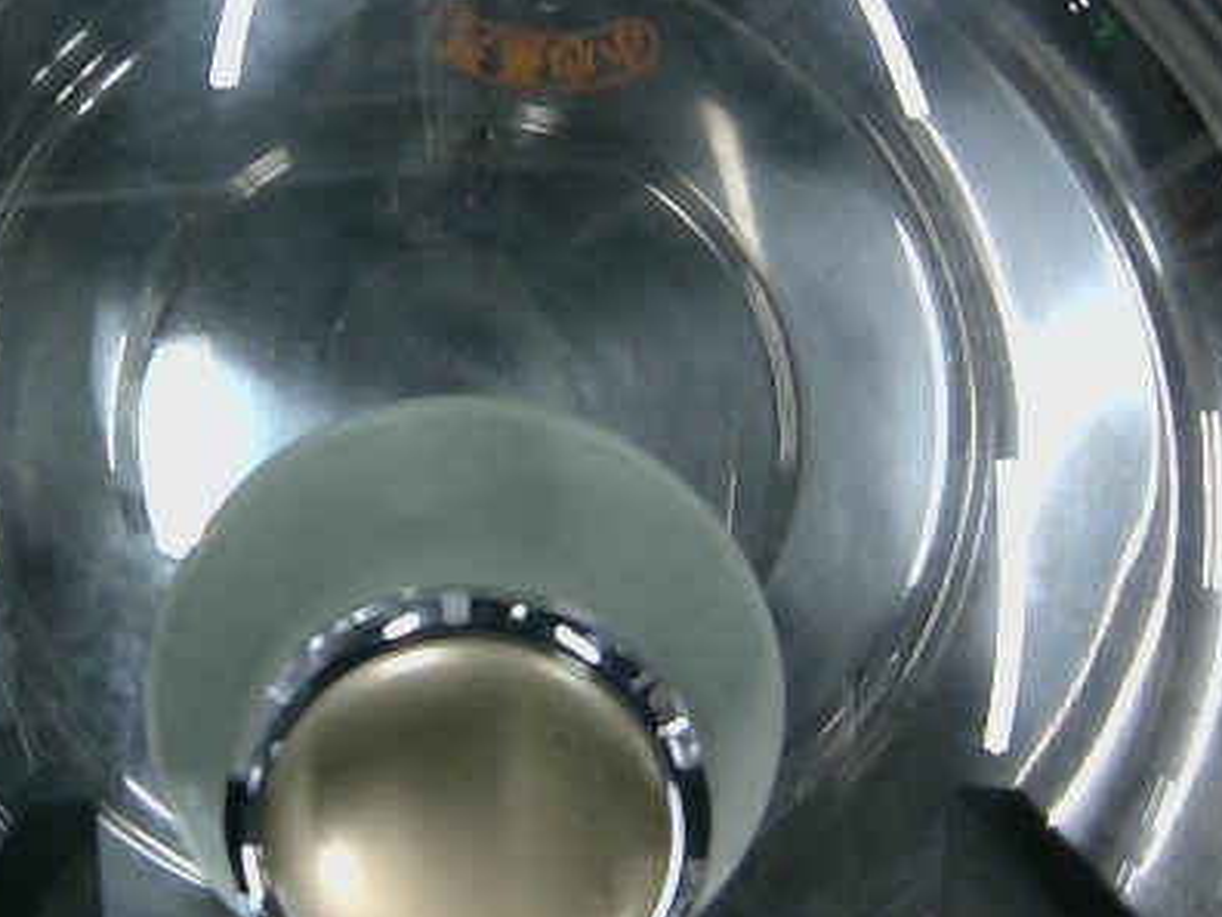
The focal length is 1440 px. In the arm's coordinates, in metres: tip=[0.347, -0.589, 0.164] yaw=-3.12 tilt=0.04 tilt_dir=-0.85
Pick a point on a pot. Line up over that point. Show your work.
Pot: pixel (325, 242)
Spot straight below the gripper: (510, 828)
Offset right in the picture: about -0.029 m
Offset up in the picture: about 0.063 m
Picture right, in the arm's axes = (cos(yaw), sin(yaw)) = (cos(-3.12), sin(-3.12)) = (-1.000, -0.022)
Picture up, in the arm's axes = (-sin(yaw), cos(yaw)) = (0.022, -1.000)
Move = offset right * picture right + offset up * picture up = -0.029 * (-1.000, -0.022) + 0.063 * (0.022, -1.000) = (0.030, -0.062) m
New position = tip + move = (0.347, -0.589) + (0.030, -0.062) = (0.377, -0.651) m
Length of the move = sqrt(0.030^2 + (-0.062)^2) = 0.069 m
Already lined up (within 0.02 m)? 0.069 >= 0.02, so no
